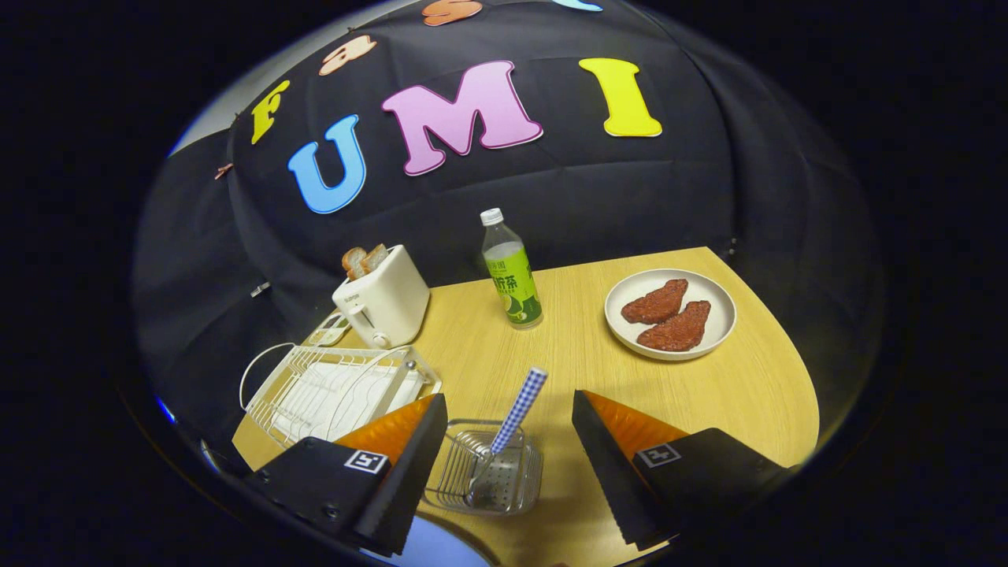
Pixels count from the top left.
the green-labelled bottle_width ... 56 mm
Euclidean distance the green-labelled bottle @ (505, 257) to the dish rack @ (331, 388) ... 432 mm
sensor-to-white toaster distance ... 383 mm
